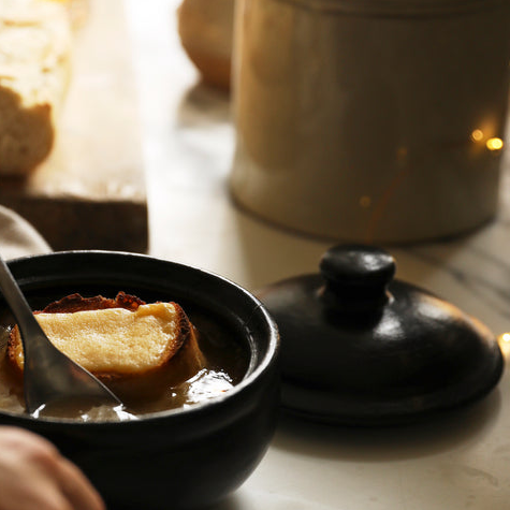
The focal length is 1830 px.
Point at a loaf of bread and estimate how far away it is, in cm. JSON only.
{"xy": [4, 60], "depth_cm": 89.3}
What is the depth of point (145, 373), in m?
0.654
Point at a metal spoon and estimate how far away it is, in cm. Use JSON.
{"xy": [39, 348], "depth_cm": 65.5}
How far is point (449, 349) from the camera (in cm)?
73.3
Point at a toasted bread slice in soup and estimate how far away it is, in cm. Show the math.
Position in the image: (119, 341)
Opposite edges: (15, 328), (201, 353)
Size in the image = √((201 - 15)² + (353 - 328)²) = 188 px
True size ≈ 6.8 cm
Distance from the camera = focal length × true size / size in the image = 1830 × 6.8 / 188 = 66.2 cm
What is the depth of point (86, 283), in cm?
71.1
